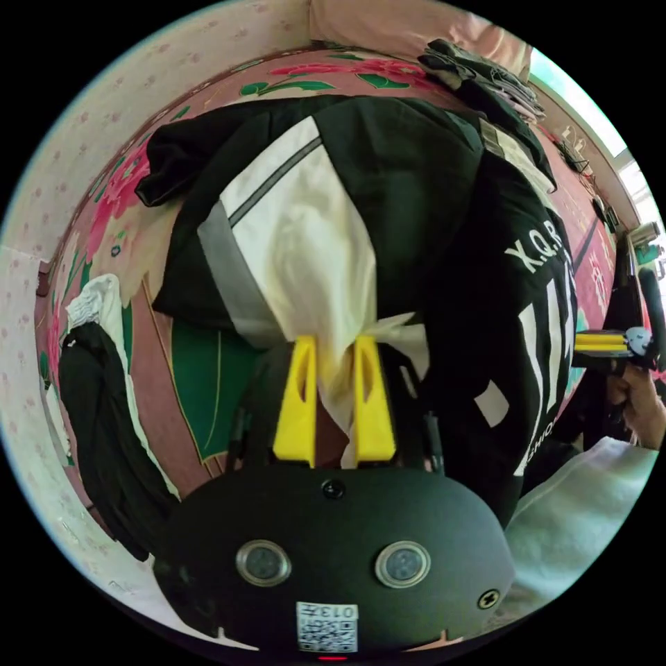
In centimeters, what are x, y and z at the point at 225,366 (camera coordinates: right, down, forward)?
(-12.0, 3.0, 19.2)

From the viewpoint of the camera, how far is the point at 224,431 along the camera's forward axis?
18.7cm

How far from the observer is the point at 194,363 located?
0.194 metres

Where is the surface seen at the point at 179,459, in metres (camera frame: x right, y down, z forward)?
(-0.219, 0.168, 0.188)

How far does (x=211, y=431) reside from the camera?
7.43 inches

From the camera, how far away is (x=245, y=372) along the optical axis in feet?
0.621

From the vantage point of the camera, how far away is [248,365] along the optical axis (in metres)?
0.189

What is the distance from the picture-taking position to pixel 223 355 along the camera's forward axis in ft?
0.631

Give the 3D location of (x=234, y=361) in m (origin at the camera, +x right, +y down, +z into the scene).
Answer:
(-0.108, 0.024, 0.191)

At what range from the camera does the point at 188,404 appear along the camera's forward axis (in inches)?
7.55

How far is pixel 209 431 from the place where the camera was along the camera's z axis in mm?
189

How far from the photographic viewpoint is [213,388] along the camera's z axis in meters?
0.191

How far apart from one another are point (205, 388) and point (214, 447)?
0.245 ft

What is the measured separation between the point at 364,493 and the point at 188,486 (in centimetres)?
31.2
